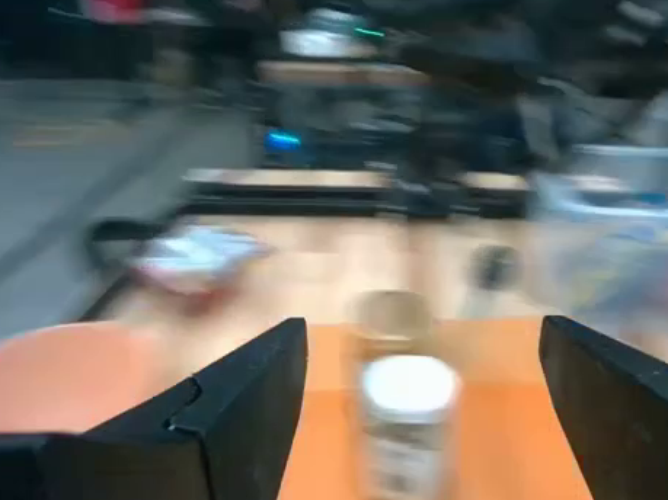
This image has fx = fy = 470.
direct distance point (108, 195)–the jars near (408, 428) - 10.1 ft
distance from camera to the jars near (408, 428) - 0.9 ft
point (376, 308) observed depth - 1.1 ft
point (86, 196) distance to camera - 9.8 ft
distance from point (153, 12) to point (376, 308) - 14.8 ft
